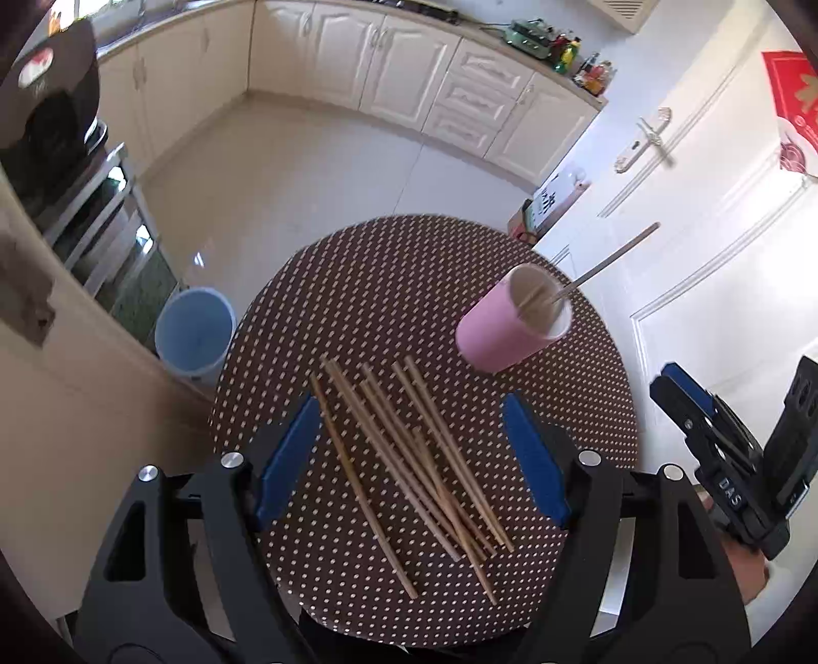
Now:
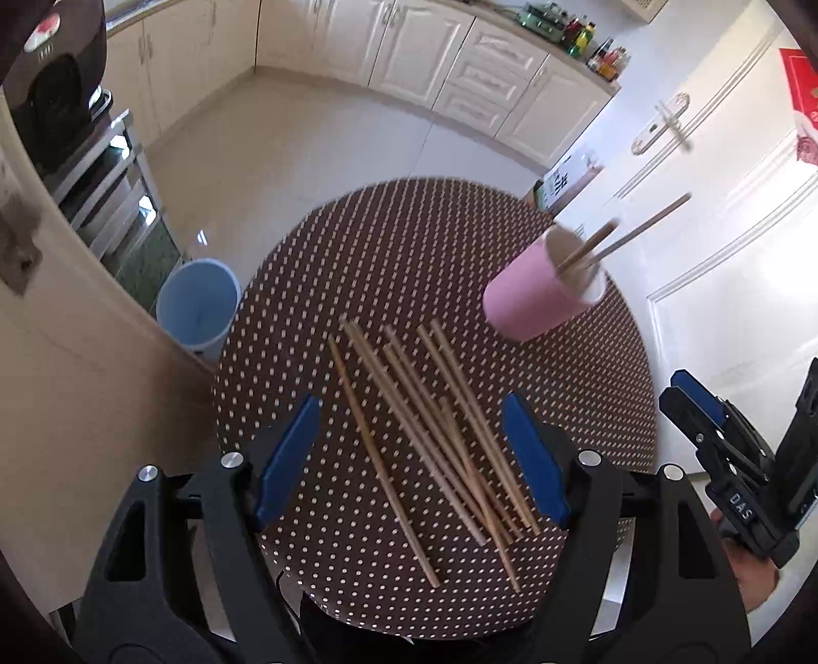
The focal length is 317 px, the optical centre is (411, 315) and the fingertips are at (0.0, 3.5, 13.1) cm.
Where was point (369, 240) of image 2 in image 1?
[348, 281]
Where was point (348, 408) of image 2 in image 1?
[329, 438]
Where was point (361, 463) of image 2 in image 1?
[342, 487]
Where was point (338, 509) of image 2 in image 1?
[322, 527]
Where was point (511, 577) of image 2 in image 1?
[487, 591]
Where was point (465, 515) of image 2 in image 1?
[439, 534]
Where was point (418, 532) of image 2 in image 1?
[396, 548]
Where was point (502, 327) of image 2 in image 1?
[475, 359]
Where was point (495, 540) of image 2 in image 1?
[469, 557]
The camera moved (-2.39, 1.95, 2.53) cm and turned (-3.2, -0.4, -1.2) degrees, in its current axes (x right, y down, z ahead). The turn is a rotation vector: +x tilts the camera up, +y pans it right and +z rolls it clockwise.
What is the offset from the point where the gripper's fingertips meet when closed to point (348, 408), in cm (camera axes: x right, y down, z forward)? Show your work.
Match in image 1: (329, 438)
Lens distortion: too large to triangulate
Estimated depth ≈ 25.4 cm
Right of the camera ≈ -5.3 cm
Down from the camera ≈ 7.8 cm
Offset = (right, down, depth) - fingertips = (-5.3, 7.8, 25.4) - (0.0, 3.5, 13.1) = (-5.3, 4.3, 12.3) cm
Between the fingers? no
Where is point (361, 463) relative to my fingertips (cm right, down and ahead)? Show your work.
Match in image 1: (342, 487)
Lens distortion: too large to triangulate
Estimated depth ≈ 23.9 cm
Right of the camera ≈ -4.1 cm
Down from the camera ≈ 12.2 cm
Offset = (right, down, depth) - fingertips = (-4.1, 12.2, 23.9) - (0.0, 3.5, 13.1) = (-4.1, 8.7, 10.8) cm
Between the fingers? no
